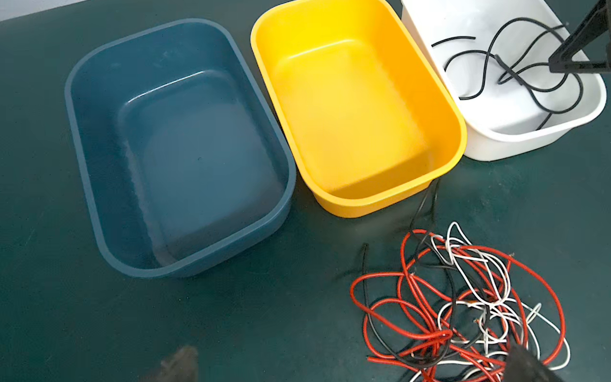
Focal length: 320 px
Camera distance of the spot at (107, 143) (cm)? About 35.9 cm from the camera.
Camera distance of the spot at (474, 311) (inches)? I'd say 11.1 in.
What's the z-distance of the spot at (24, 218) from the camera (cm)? Maybe 36.4 cm.
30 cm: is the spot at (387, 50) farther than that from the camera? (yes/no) yes
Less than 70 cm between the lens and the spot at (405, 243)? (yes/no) yes
